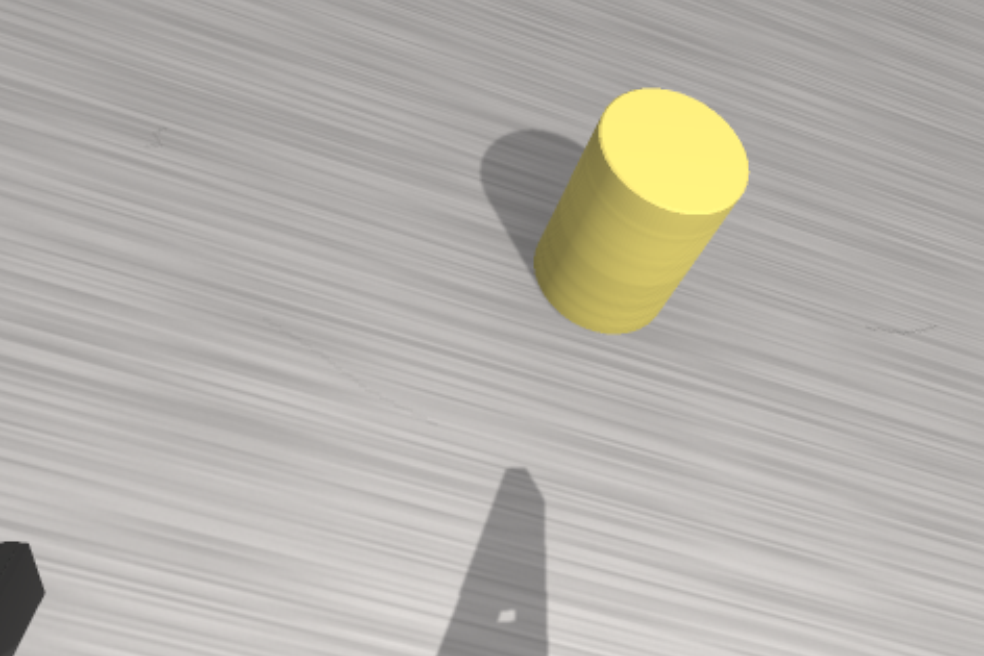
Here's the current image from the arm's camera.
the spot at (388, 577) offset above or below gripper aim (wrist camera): down by 2.5 in
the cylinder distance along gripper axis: 4.0 in
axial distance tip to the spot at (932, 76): 9.0 in
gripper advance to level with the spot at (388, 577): 2.4 in
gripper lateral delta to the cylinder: right by 0.7 in
